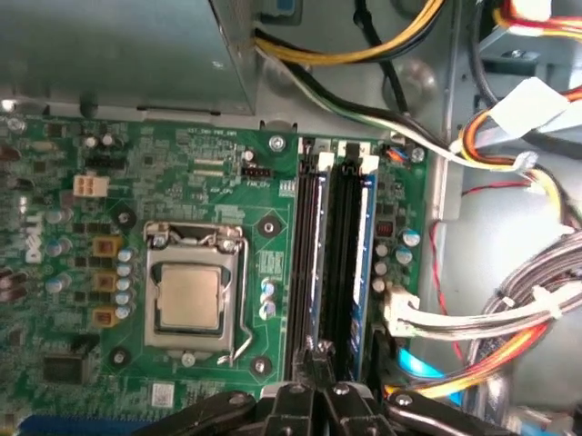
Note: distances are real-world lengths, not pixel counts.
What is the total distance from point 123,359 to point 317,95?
17.1 centimetres

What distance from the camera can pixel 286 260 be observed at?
0.191 meters

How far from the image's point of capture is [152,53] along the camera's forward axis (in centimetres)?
11.1

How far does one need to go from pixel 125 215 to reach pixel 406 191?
0.482 feet

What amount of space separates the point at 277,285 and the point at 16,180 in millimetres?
146

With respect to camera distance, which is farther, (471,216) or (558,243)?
(471,216)

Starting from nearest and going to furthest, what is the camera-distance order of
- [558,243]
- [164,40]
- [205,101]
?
[164,40], [558,243], [205,101]

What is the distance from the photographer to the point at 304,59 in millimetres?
160

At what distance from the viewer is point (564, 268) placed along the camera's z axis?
5.39 inches

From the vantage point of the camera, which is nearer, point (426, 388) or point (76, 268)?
point (426, 388)

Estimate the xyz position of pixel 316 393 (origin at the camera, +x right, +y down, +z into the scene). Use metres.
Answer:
(0.008, 0.053, 0.111)

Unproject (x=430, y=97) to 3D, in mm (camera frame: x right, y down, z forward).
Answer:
(77, -69, 196)

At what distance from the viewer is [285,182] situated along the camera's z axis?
18.7 cm

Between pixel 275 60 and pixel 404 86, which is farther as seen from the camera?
pixel 404 86

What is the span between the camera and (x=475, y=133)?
162 millimetres

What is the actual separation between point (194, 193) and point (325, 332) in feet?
0.320

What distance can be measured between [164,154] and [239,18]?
88mm

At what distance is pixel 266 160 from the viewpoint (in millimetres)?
187

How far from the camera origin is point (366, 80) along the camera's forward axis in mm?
196

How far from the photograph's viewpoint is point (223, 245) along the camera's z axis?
0.187m

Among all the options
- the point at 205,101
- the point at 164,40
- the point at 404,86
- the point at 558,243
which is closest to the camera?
the point at 164,40

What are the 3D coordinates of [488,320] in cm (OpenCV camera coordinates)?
(8.0, 3.9, 14.4)

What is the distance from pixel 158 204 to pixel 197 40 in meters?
0.106
